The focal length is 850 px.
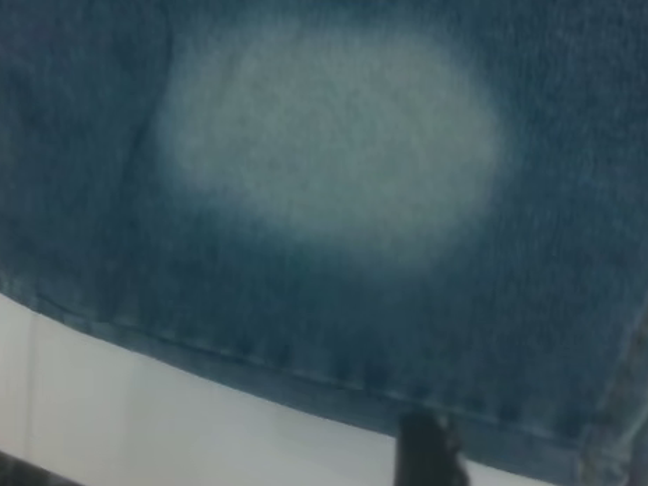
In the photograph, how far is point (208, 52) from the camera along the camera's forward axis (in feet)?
1.402

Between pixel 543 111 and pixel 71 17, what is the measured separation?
0.265m

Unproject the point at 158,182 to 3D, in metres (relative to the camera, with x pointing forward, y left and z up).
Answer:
(0.435, 0.085, 0.031)

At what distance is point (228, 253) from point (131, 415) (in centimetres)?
10.2

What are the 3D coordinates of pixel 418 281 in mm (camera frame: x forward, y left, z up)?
(365, -40, -17)

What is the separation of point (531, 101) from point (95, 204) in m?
0.234

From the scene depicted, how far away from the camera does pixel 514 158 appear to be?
1.140ft

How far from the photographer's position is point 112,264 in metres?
0.442

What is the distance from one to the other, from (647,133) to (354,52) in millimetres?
137

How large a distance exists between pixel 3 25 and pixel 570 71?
0.326 metres

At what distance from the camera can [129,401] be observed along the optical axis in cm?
43.7

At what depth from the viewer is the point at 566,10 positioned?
0.340 m

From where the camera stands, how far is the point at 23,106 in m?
0.482

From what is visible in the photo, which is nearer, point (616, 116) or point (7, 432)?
point (616, 116)

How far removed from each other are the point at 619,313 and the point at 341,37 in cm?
17.8

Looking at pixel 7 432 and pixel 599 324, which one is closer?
pixel 599 324

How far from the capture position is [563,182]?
33.5 centimetres

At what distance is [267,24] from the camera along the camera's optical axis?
41.5 cm

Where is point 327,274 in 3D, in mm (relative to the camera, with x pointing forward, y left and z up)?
(387, -2, -14)

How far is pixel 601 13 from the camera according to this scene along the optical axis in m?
0.333
